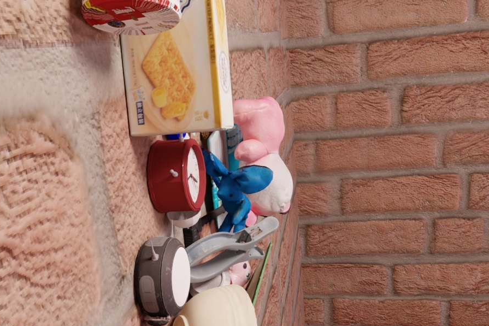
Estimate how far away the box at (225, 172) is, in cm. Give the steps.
Edges: (225, 130), (238, 231)
Physical span ~ 18.3 cm
Span in the image = sqrt((238 - 225)**2 + (231 - 130)**2) = 102 px
Focal length ~ 500 px
Distance from the camera = focal length * physical span / span in the image = 500 * 18.3 / 102 = 89.7 cm
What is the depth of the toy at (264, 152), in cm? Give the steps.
Edges: (253, 99), (270, 216)
Physical span ~ 20.0 cm
Span in the image = sqrt((270 - 253)**2 + (216 - 99)**2) = 118 px
Distance from the camera = focal length * physical span / span in the image = 500 * 20.0 / 118 = 84.7 cm
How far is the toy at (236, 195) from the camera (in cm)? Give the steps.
Edges: (218, 158), (218, 231)
Physical span ~ 10.4 cm
Span in the image = 231 - 158 = 73 px
Distance from the camera = focal length * physical span / span in the image = 500 * 10.4 / 73 = 71.2 cm
